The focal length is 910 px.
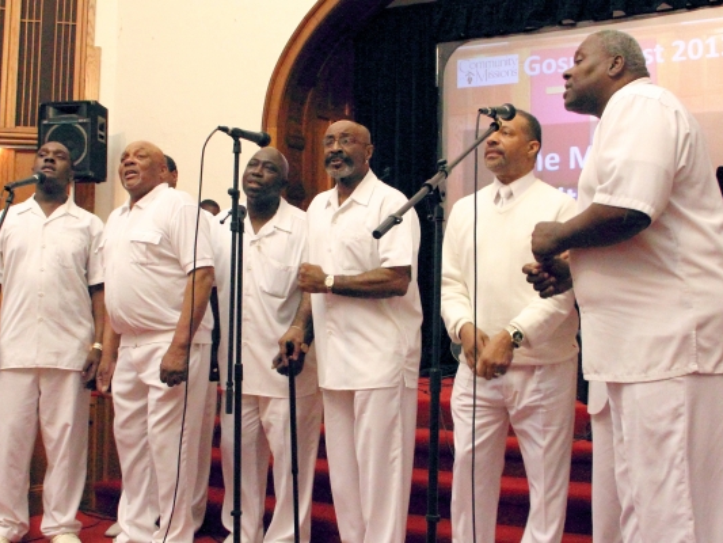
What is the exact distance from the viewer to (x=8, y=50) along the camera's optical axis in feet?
20.2

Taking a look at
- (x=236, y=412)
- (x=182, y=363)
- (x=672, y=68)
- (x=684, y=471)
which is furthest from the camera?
(x=672, y=68)

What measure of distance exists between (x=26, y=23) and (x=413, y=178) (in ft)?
9.40

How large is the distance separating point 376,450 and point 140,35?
4.28m

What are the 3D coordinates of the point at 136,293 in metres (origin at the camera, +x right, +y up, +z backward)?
(-0.93, -0.09, -3.76)

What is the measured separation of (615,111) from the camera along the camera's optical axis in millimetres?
2184

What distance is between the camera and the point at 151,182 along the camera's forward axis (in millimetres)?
3958

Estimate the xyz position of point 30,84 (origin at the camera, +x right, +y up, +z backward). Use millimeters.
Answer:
(-2245, 1265, -6174)

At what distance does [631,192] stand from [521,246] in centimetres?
97

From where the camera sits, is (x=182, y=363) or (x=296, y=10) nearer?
(x=182, y=363)

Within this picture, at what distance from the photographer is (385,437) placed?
3.26 meters

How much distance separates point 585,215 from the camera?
216 cm

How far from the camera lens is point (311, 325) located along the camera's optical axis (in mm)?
3601

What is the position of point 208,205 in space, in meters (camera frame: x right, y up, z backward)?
(-0.97, 0.42, -5.76)

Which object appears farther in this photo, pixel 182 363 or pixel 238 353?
pixel 182 363

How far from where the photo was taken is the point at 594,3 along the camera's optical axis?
592 centimetres

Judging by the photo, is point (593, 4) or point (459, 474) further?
point (593, 4)

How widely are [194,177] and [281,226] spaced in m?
2.53

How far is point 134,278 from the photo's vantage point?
3.79 m

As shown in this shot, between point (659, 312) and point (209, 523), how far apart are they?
2.87 metres

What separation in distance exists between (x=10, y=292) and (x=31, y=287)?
0.14 m

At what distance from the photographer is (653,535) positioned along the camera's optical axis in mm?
2102

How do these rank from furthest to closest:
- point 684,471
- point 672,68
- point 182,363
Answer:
1. point 672,68
2. point 182,363
3. point 684,471
